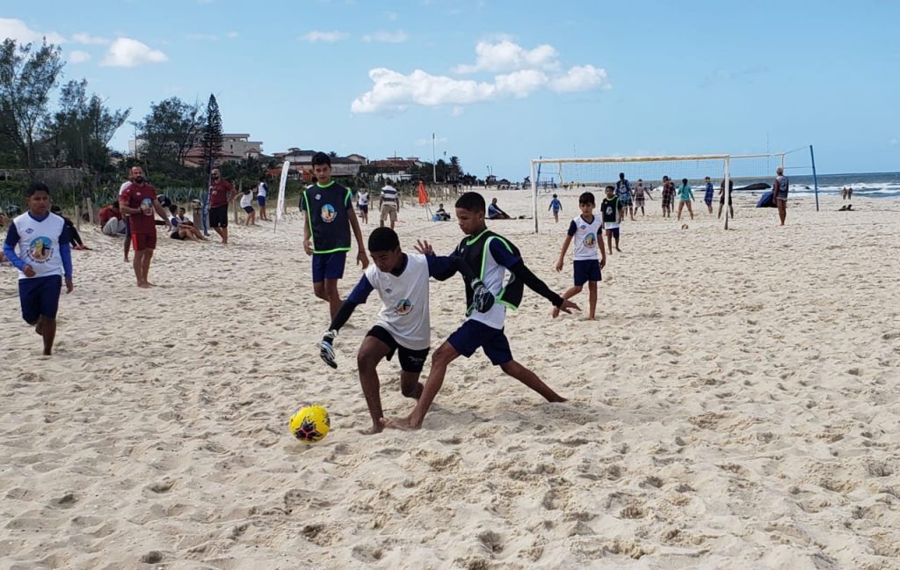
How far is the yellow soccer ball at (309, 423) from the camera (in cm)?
445.7
